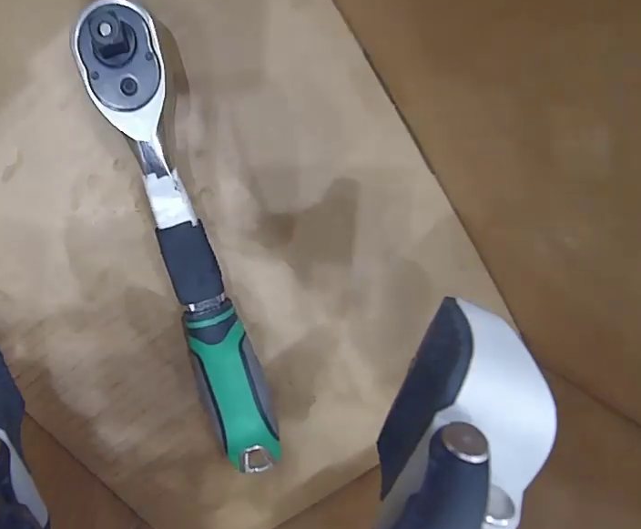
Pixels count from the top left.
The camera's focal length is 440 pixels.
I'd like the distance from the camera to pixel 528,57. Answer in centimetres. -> Approx. 12 centimetres.
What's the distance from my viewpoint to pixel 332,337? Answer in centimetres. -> Approx. 22 centimetres.
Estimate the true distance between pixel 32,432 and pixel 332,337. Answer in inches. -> Approx. 6 inches.
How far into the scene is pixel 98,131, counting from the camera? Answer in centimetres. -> Approx. 17 centimetres.
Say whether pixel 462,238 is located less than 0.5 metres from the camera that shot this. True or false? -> True.
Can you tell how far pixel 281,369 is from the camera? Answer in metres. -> Approx. 0.22 metres.
